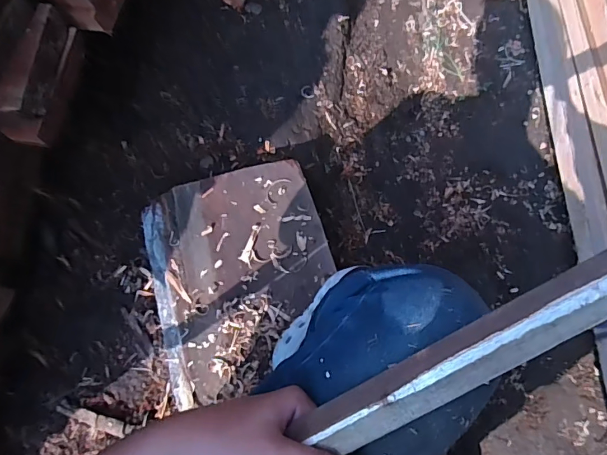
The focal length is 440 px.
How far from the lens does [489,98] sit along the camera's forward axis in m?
1.00

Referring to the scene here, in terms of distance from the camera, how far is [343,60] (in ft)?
3.50

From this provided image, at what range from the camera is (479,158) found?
3.208 feet

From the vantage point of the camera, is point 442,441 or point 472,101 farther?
point 472,101

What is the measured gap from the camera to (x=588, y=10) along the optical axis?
30.98 inches

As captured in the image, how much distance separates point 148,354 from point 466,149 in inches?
31.57

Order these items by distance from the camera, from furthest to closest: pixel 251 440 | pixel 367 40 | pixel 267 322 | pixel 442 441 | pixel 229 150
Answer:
pixel 367 40
pixel 229 150
pixel 267 322
pixel 442 441
pixel 251 440

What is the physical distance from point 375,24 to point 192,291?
84.6cm

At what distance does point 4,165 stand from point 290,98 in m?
0.56

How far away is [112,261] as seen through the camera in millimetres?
867

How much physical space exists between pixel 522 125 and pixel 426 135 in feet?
0.71

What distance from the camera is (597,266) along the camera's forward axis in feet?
0.79

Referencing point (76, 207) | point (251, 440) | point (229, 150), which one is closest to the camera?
point (251, 440)

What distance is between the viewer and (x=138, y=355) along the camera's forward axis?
2.760 feet

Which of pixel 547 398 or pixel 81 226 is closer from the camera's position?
pixel 547 398

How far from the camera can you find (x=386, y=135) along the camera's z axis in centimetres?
107.6

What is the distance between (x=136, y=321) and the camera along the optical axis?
843 mm

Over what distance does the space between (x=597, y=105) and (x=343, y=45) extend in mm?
577

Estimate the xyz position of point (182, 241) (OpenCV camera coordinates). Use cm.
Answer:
(-21.2, 2.4, 80.2)

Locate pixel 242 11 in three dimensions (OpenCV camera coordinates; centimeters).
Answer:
(-14.3, -51.5, 105.7)

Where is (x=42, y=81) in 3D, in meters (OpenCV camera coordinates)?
(-0.383, -0.216, 0.679)
